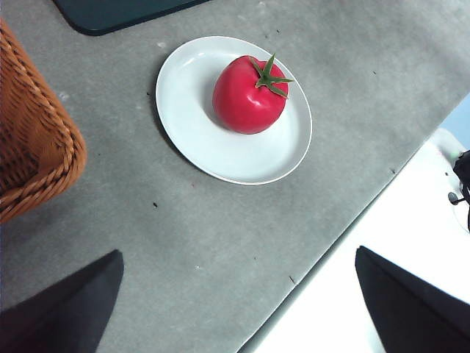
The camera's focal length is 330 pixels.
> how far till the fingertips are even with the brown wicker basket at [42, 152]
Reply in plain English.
156 millimeters in the pointing direction.
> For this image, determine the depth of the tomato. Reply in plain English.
331 millimeters, roughly.
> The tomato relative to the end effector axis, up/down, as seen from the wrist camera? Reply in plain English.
36 millimeters up relative to the gripper axis.
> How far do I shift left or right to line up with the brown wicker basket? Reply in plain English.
Just about 161 millimeters to the left.
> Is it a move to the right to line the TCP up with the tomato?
yes
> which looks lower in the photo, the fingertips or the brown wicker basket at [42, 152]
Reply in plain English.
In the photo, the fingertips appear lower than the brown wicker basket at [42, 152].
